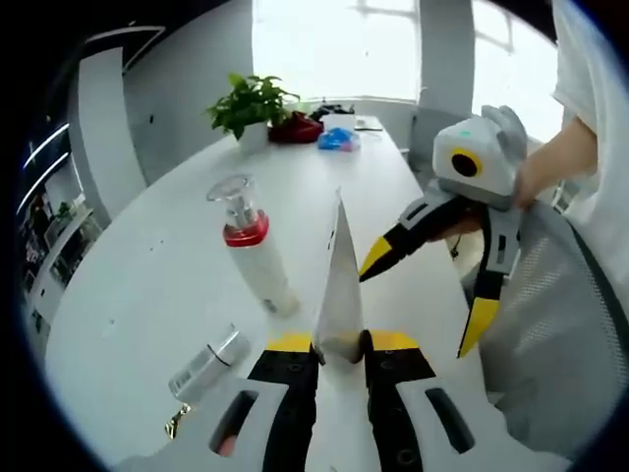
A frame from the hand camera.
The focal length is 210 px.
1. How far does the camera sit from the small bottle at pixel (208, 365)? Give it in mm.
Roughly 161 mm.
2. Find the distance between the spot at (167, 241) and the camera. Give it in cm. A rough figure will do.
Roughly 36 cm.
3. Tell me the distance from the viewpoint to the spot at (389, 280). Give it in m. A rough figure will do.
Roughly 0.28 m.
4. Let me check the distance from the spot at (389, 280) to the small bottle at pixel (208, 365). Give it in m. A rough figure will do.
Roughly 0.25 m.
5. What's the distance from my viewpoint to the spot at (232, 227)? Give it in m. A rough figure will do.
Roughly 0.15 m.
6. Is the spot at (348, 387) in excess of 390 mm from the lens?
No.
